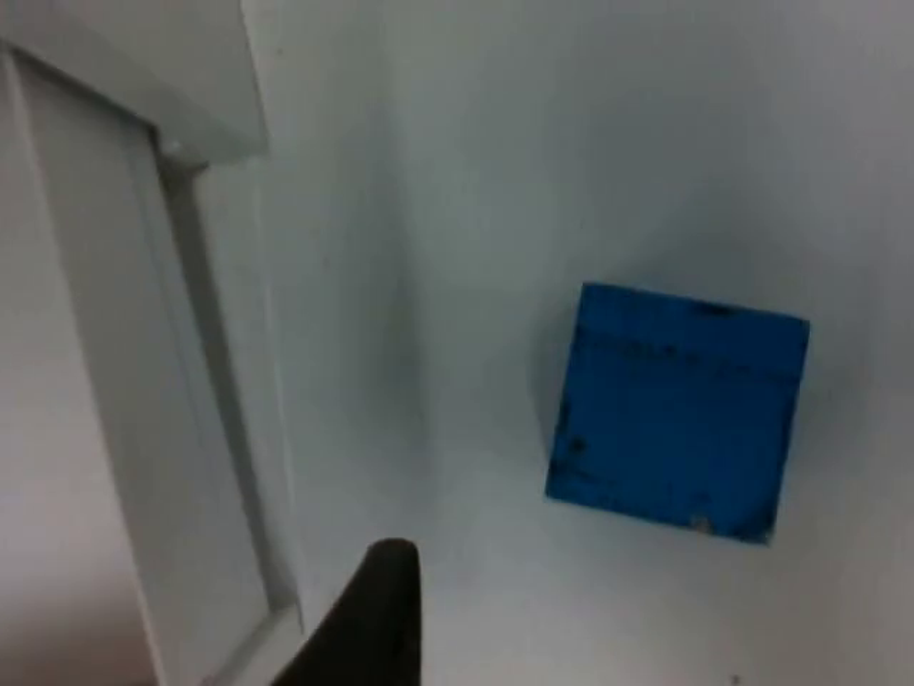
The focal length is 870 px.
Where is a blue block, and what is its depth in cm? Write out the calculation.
Position in the image: (676, 413)
Endpoints: (563, 391), (792, 433)
Apparent span = √((792 - 563)² + (433 - 391)²) = 233 px
Physical span ≈ 5.0 cm
Depth = focal length · physical span / apparent span = 870 · 5.0 / 233 = 18.7 cm
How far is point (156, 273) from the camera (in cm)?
23.0
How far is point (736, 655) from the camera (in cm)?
23.8
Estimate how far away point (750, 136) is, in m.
0.246
